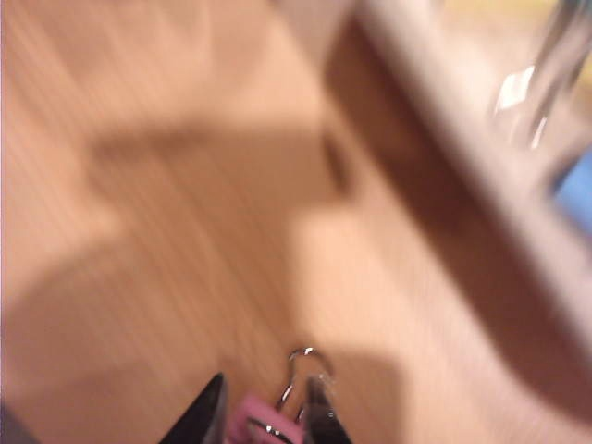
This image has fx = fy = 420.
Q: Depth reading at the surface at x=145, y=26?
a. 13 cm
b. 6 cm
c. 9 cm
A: a
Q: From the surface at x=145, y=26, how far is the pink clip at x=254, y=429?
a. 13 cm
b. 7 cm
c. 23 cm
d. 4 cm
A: a
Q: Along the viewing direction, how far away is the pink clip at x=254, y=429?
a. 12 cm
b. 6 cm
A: a
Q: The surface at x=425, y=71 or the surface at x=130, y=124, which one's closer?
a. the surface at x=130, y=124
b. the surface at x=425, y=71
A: b
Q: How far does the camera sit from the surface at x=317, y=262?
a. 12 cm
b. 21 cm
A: a
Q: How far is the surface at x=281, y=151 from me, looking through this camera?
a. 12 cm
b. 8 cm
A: a
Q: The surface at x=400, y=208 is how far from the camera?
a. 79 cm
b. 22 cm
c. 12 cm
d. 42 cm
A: c
